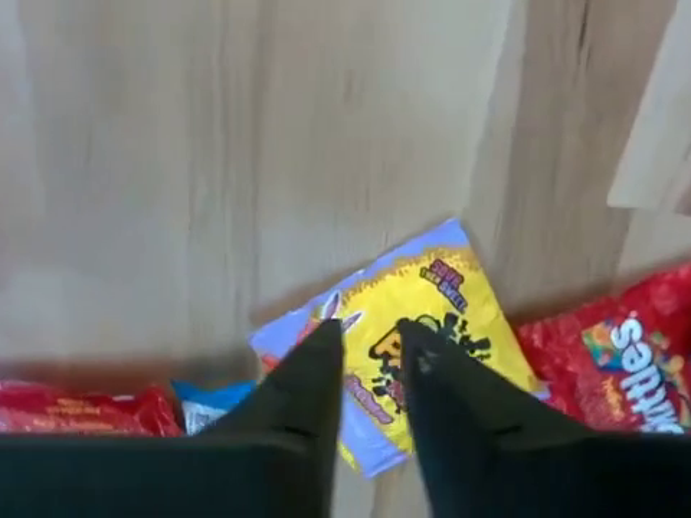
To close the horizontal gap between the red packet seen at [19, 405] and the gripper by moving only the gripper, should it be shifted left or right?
Left
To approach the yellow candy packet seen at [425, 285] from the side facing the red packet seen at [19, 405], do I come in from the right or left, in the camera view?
Left
